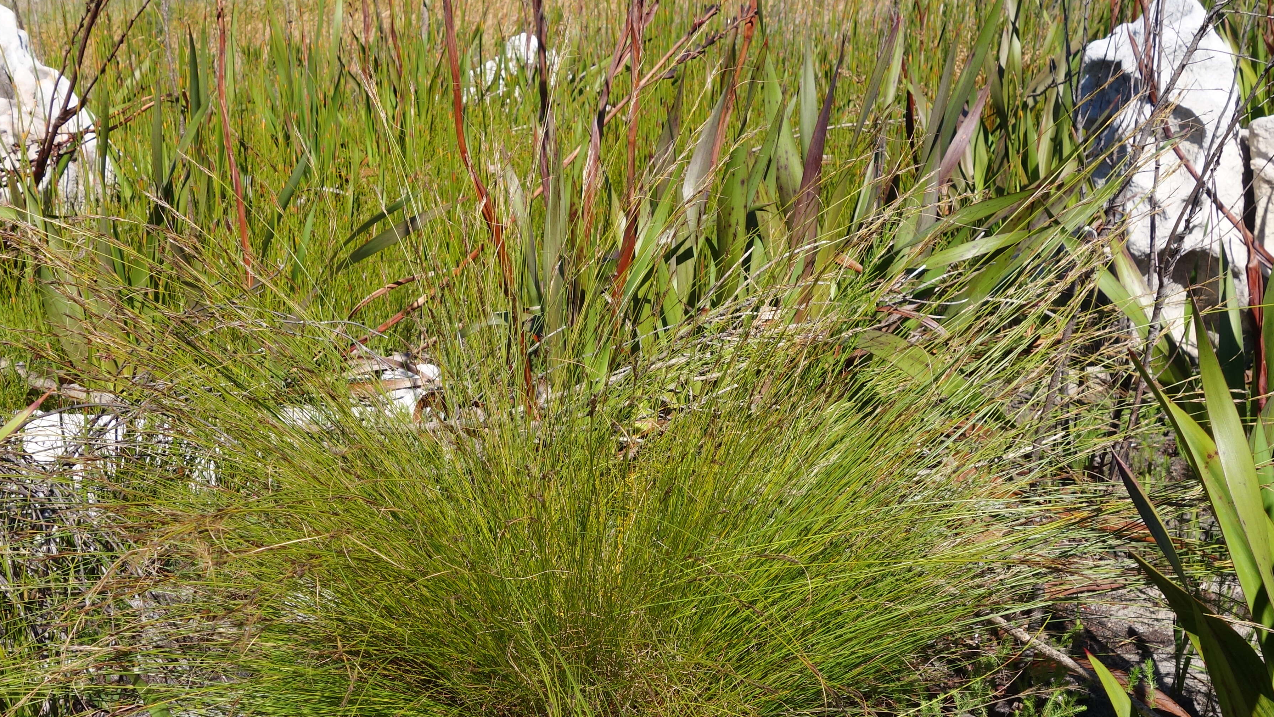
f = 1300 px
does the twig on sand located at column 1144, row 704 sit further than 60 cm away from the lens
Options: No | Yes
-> Yes
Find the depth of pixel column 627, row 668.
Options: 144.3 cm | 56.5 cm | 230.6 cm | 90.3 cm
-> 90.3 cm
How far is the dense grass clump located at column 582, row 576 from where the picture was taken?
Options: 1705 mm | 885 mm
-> 885 mm
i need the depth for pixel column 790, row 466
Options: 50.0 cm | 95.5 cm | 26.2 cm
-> 95.5 cm
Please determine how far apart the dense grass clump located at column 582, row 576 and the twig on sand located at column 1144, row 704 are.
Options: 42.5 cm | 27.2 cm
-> 42.5 cm
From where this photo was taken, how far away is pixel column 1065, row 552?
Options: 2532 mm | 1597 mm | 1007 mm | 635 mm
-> 1007 mm
